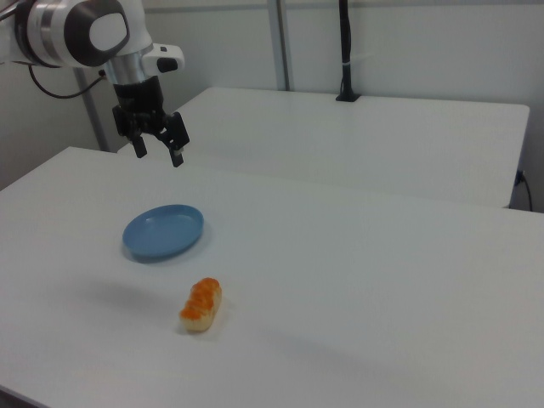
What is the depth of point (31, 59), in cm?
76.6
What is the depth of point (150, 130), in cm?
90.8
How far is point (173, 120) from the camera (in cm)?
88.1
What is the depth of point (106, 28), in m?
0.733
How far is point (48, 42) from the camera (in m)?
0.721
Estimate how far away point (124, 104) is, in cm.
87.3
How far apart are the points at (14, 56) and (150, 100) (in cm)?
21.0
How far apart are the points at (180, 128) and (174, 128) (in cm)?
1.4
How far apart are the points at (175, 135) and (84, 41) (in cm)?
22.5
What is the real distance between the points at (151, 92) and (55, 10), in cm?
19.9
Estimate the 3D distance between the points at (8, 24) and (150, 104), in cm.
23.6
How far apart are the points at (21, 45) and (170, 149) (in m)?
0.282
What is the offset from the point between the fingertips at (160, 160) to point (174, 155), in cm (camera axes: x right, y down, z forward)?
3.5, -0.4, -4.2
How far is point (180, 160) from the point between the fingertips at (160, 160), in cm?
5.6
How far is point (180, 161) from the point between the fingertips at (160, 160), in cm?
5.7
